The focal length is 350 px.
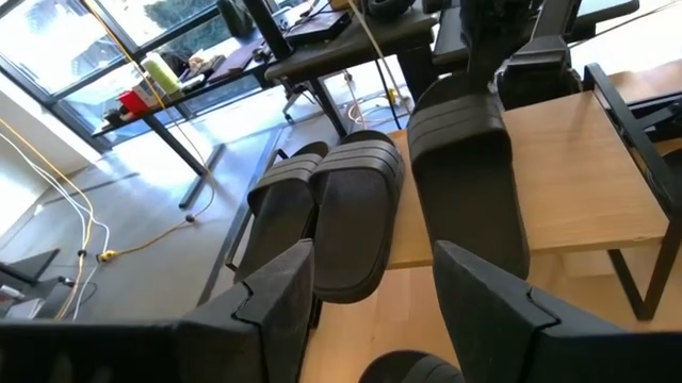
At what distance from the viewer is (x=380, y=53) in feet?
2.474

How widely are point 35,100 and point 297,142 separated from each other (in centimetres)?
333.0

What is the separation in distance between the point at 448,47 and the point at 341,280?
62.8 centimetres

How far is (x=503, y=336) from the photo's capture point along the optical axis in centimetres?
6.7

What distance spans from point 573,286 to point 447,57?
53.1cm

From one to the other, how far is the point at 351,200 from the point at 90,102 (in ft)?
15.067

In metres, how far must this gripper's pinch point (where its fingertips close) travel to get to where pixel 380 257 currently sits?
0.218

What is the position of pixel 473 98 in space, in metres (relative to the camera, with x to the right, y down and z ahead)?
(0.132, -0.099, 0.351)

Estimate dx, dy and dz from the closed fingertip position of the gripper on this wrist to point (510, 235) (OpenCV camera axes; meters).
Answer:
(0.128, 0.015, 0.175)

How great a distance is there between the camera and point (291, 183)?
0.412 m

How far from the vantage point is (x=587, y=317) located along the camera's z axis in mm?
60

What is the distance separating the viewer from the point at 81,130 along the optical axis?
407.3cm

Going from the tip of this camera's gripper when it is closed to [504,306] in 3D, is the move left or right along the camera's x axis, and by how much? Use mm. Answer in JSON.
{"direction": "right", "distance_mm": 21}

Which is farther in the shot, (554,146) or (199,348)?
(554,146)

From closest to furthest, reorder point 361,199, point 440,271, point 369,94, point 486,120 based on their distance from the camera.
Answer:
point 440,271
point 486,120
point 361,199
point 369,94

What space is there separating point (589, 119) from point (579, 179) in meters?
0.079

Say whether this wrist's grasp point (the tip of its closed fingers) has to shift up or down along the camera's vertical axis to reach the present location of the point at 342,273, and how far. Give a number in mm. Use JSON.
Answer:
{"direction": "down", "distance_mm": 55}

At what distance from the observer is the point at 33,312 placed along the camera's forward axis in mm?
2307

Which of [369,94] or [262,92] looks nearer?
[369,94]

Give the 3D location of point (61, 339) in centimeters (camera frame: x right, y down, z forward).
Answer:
(-2.9, 1.5, 3.5)

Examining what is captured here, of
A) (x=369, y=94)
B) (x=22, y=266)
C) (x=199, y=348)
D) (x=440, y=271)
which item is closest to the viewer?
(x=199, y=348)

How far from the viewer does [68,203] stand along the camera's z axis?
3841 mm

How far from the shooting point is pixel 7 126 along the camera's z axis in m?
3.710

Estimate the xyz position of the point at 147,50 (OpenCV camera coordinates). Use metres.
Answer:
(-1.922, -1.416, 3.338)

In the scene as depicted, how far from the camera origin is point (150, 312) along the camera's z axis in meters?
2.029

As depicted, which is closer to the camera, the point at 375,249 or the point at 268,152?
the point at 375,249

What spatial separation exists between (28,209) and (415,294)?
5126 millimetres
